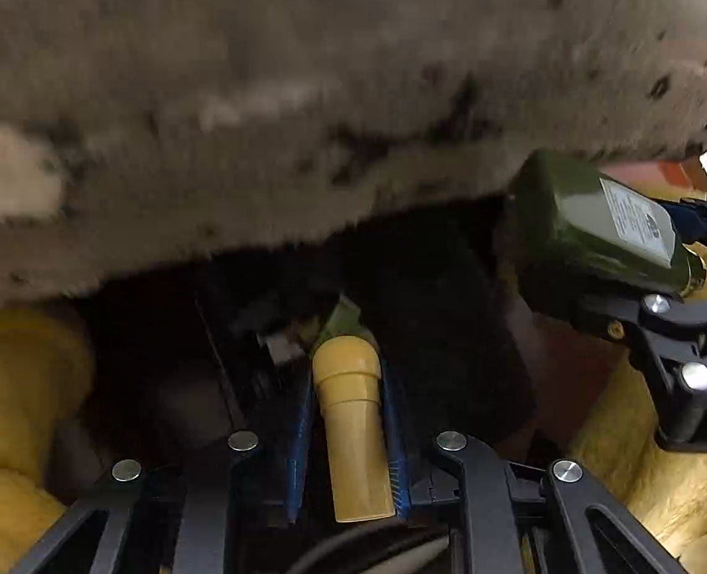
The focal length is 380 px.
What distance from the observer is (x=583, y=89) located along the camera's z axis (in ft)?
0.524

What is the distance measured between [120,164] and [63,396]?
0.274m

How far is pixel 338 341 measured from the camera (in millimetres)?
111

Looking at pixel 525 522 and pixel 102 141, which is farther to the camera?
pixel 102 141

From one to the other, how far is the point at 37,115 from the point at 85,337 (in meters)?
0.298

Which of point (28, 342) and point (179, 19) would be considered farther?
point (28, 342)

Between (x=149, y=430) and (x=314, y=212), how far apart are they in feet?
1.202

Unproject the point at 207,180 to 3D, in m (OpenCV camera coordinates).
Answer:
(-0.057, -0.041, 0.139)

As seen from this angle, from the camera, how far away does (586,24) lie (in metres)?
0.116

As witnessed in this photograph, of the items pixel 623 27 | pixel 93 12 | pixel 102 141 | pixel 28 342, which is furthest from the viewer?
pixel 28 342

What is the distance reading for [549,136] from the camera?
19.5cm

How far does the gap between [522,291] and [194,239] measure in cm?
14.5

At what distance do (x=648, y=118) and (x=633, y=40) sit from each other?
11.0 centimetres

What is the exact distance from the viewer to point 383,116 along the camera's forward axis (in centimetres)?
14.4

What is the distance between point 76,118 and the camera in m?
0.085

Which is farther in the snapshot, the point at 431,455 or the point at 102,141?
the point at 102,141

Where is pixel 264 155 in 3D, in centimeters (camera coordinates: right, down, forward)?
(-3.4, -5.0, 13.9)

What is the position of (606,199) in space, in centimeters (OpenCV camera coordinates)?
(9.0, -3.0, 11.2)

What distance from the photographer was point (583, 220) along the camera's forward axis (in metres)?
0.103

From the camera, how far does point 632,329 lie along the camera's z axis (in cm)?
8.2

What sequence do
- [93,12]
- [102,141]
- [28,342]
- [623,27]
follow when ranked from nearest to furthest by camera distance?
[93,12] < [102,141] < [623,27] < [28,342]

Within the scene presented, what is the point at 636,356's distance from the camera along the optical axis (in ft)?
0.261

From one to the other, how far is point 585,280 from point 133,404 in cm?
46.5
